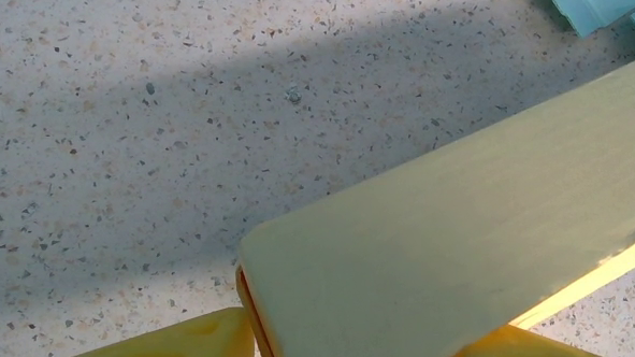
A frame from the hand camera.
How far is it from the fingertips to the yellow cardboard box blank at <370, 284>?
I'd put it at 2 centimetres.
